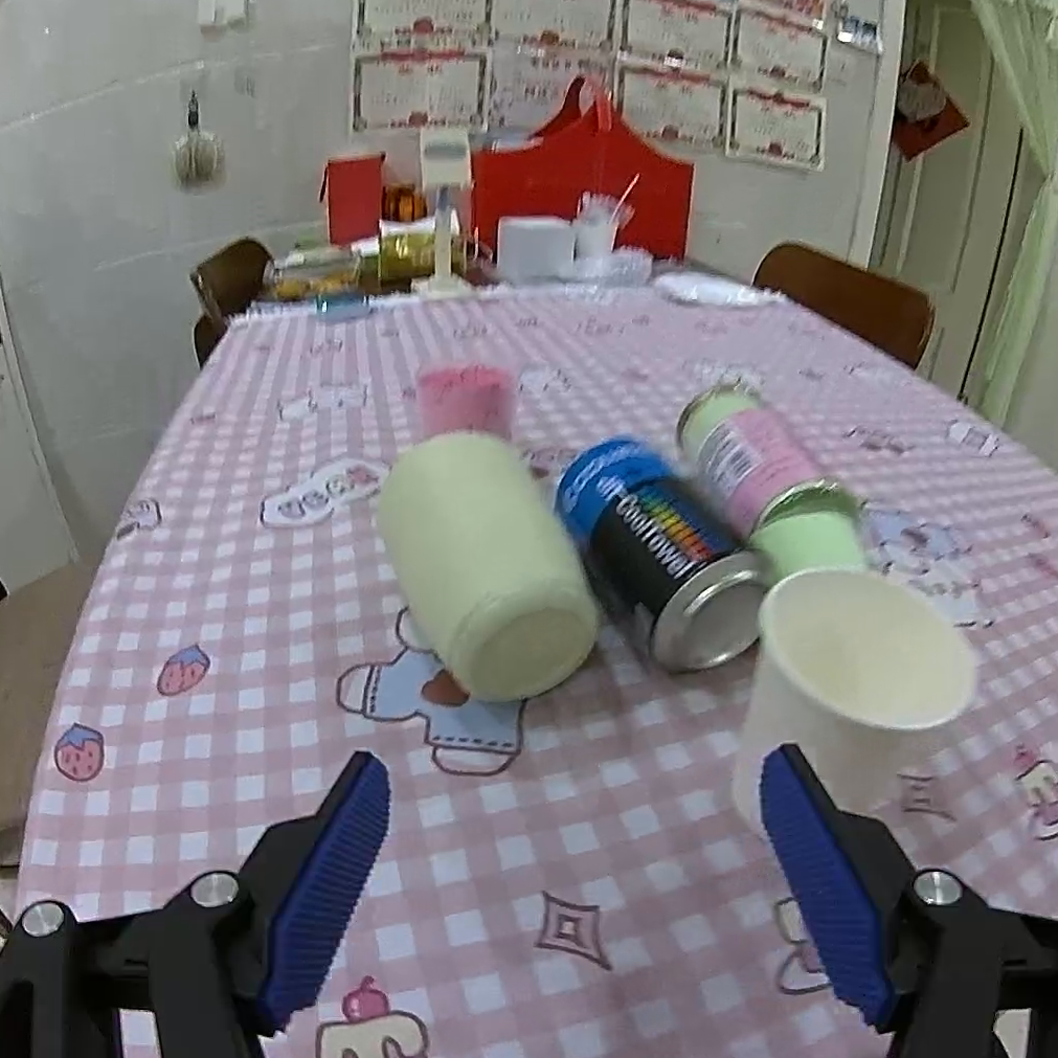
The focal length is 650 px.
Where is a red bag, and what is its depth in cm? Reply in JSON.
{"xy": [580, 154], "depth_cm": 96.6}
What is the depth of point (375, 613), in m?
0.30
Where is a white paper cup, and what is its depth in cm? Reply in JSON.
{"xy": [865, 669], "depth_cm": 21.3}
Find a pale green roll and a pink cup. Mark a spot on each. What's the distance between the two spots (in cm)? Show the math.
Pale green roll: pixel (488, 569), depth: about 23.3 cm
Pink cup: pixel (452, 395), depth: about 36.2 cm
Gap in the image plane: about 11.5 cm
Depth gap = 36.2 - 23.3 = 12.9 cm
Distance = sqrt(gap in the image plane^2 + depth gap^2) = sqrt(11.5^2 + 12.9^2) = 17.3 cm
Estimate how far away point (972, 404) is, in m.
2.07
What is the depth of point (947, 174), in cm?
169.6
